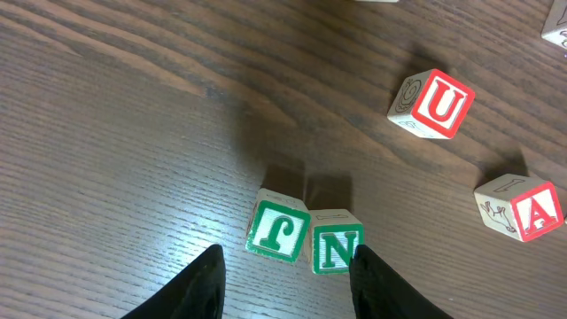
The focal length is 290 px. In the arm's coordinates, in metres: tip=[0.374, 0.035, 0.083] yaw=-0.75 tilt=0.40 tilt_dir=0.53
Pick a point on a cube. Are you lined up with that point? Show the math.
Cube: pixel (278, 225)
Where the gripper would land: (269, 214)
Offset right in the picture ≈ 0.005 m
Offset up in the picture ≈ -0.007 m
Picture right, in the arm's axes = (cos(yaw), sin(yaw)) = (cos(-0.75), sin(-0.75)) = (0.732, -0.682)
Picture up, in the arm's axes = (-sin(yaw), cos(yaw)) = (0.682, 0.732)
Move = offset right × picture right + offset up × picture up = 0.005 × (0.732, -0.682) + (-0.007) × (0.682, 0.732) = (-0.001, -0.009) m
Goal = tip + move = (0.374, 0.035) + (-0.001, -0.009) = (0.373, 0.026) m
Distance to move = √((-0.001)² + (-0.009)²) = 0.009 m
Lined up (within 0.02 m)? 0.009 < 0.02, so yes
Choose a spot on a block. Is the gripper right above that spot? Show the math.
Block: pixel (434, 100)
Where the gripper would land: (269, 214)
Offset right in the picture ≈ 0.091 m
Offset up in the picture ≈ 0.063 m
Picture right, in the arm's axes = (cos(yaw), sin(yaw)) = (cos(-0.75), sin(-0.75)) = (0.732, -0.682)
Picture up, in the arm's axes = (-sin(yaw), cos(yaw)) = (0.682, 0.732)
Move = offset right × picture right + offset up × picture up = 0.091 × (0.732, -0.682) + 0.063 × (0.682, 0.732) = (0.110, -0.016) m
Goal = tip + move = (0.374, 0.035) + (0.110, -0.016) = (0.484, 0.019) m
Distance to move = √(0.110² + (-0.016)²) = 0.111 m
Lined up (within 0.02 m)? 0.111 ≥ 0.02, so no
